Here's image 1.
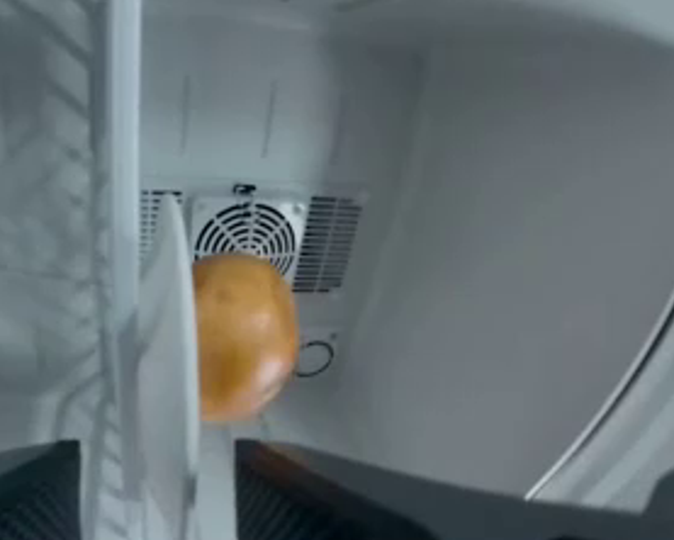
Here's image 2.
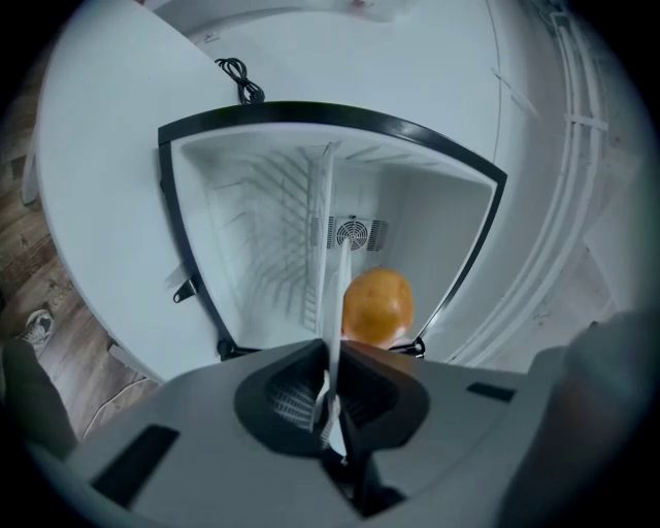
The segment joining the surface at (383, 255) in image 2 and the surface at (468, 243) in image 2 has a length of 24.9 centimetres.
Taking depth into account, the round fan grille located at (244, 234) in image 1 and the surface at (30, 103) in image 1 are 17.8 centimetres apart.
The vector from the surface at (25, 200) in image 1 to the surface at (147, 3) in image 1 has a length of 15.9 centimetres.
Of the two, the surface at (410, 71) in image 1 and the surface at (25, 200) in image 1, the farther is the surface at (410, 71) in image 1.
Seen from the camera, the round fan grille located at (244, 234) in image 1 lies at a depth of 26.8 centimetres.
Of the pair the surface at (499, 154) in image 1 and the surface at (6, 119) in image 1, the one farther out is the surface at (499, 154) in image 1.
